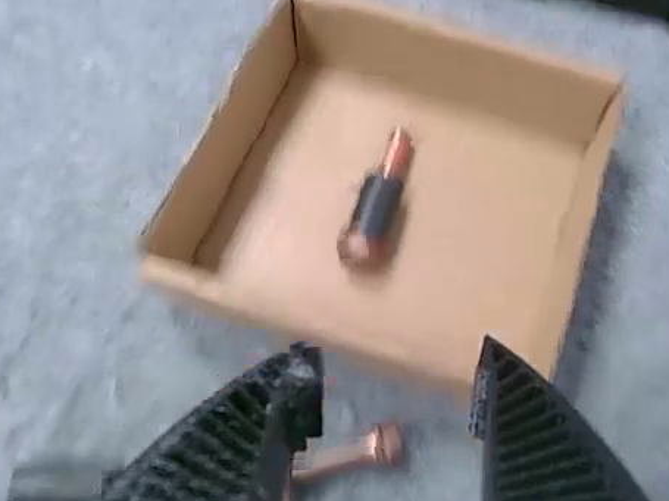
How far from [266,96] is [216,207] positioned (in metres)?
0.06

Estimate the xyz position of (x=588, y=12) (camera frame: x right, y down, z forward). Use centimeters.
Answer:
(12.4, -11.6, 32.4)

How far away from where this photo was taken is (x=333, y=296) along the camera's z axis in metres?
0.27

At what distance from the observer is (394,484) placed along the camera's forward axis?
242 mm

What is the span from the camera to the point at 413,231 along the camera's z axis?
0.931 ft

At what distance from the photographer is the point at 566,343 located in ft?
0.85

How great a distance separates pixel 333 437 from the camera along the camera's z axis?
25.1cm

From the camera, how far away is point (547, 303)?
0.25 meters

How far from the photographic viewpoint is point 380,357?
9.45 inches

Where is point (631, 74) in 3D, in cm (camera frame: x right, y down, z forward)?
(13.9, -8.2, 30.8)

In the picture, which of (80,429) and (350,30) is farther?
(350,30)

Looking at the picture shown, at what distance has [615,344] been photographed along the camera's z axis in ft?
0.84

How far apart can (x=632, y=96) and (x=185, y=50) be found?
0.696 ft

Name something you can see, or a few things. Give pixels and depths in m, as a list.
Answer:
- bolts (355,450): 0.244 m

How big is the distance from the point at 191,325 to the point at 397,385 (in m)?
0.09

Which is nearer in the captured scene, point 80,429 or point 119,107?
point 80,429

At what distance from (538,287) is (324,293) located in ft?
0.29
